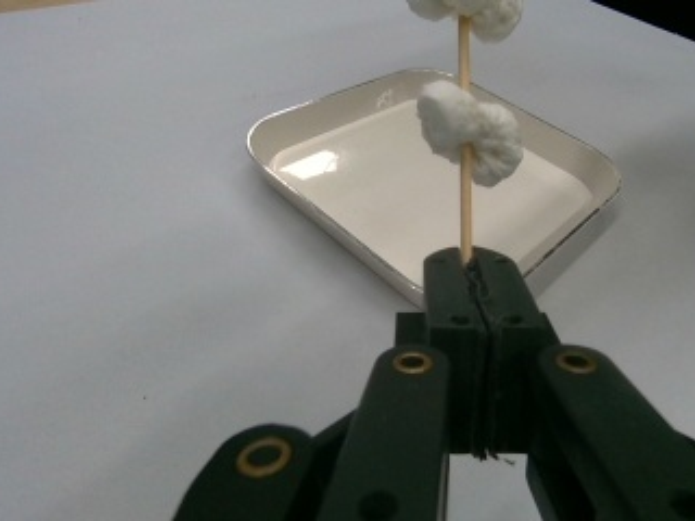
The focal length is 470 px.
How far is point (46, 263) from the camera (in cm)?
17.7
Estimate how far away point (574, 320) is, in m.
0.19
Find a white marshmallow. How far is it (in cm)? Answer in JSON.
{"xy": [461, 122], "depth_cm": 8.2}
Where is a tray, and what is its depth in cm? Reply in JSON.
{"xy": [339, 150], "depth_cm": 25.1}
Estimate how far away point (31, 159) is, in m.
0.22
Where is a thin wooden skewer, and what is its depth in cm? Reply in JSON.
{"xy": [468, 155], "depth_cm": 8.8}
